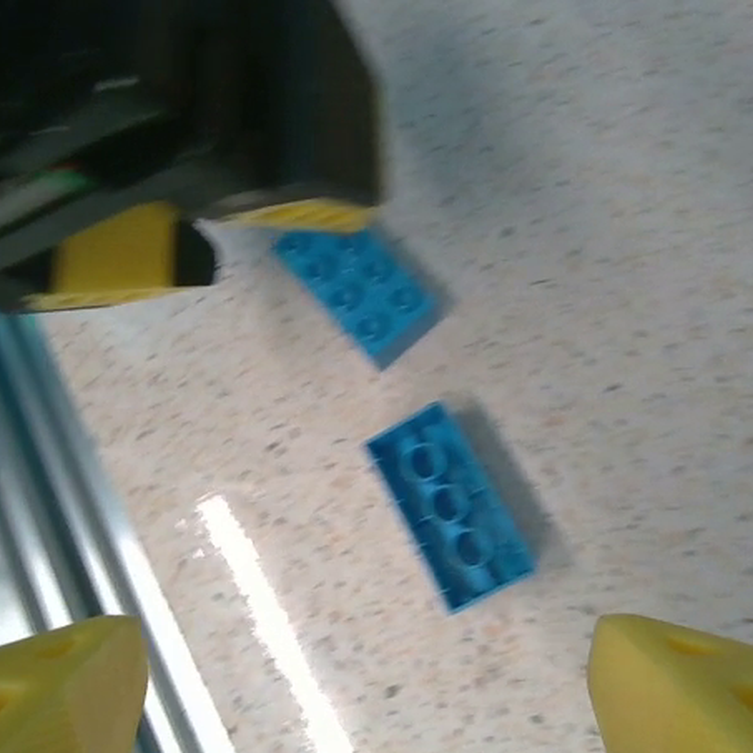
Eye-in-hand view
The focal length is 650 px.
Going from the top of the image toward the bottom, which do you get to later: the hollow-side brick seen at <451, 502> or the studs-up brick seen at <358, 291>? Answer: the hollow-side brick
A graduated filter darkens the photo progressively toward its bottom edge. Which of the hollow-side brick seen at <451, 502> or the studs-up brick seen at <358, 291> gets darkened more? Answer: the hollow-side brick
